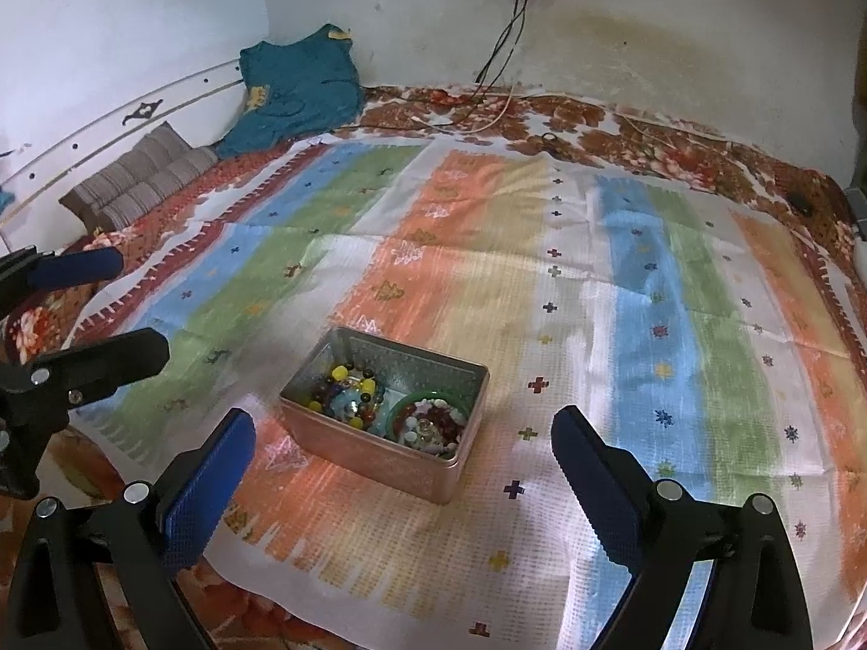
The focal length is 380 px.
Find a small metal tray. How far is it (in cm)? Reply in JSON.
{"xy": [408, 371], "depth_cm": 32.3}
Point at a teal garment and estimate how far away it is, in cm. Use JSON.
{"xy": [309, 79], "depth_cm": 98.2}
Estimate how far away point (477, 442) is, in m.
0.303
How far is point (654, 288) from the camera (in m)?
0.418
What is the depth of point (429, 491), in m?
0.254
